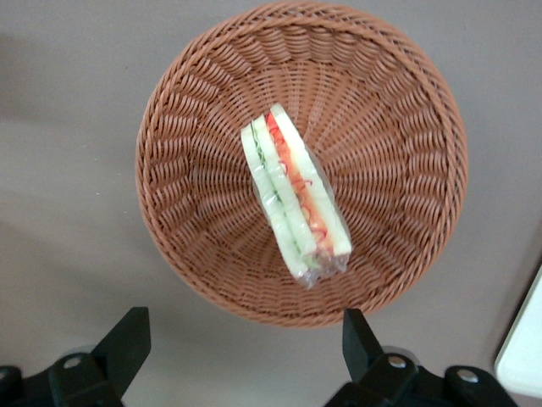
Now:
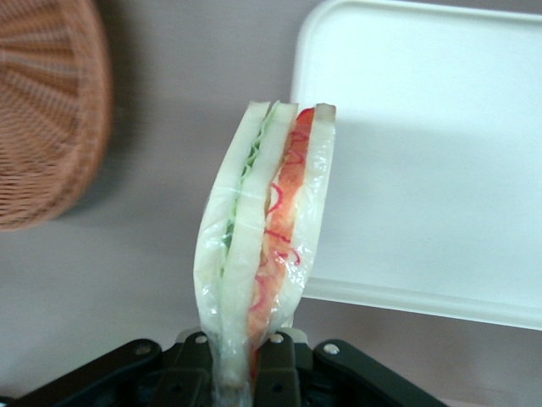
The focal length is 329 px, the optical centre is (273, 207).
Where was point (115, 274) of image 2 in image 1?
[337, 360]
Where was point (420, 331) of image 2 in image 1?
out of view
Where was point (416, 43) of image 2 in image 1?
out of view
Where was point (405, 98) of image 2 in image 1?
out of view
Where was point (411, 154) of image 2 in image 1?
out of view
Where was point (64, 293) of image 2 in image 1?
[278, 374]
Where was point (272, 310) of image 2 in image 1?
moved
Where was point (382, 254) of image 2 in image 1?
out of view
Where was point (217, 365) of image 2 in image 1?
on the gripper
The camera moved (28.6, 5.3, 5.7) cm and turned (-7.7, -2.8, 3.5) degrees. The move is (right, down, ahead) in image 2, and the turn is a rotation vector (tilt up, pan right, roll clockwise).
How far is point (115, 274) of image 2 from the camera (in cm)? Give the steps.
Same point in image 1: (337, 360)
Lens distortion: small
With the camera's turn undone = (337, 360) rotated by (7.7, 2.8, -3.5) degrees = (358, 306)
Disparity in x = 358 - 115 = 243 px
Pixels from centre = 358 - 273 = 85 px
Depth = (focal length * move right - pixels from centre * move ahead) / disparity = (329 * 28.6 - 85 * 5.7) / 243 = (9409.4 - 484.5) / 243 = 8924.9 / 243 = 36.7 cm
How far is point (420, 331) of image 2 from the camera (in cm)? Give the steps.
Same point in image 1: out of view, so can't triangulate
Depth by eye ≈ 35.7 cm
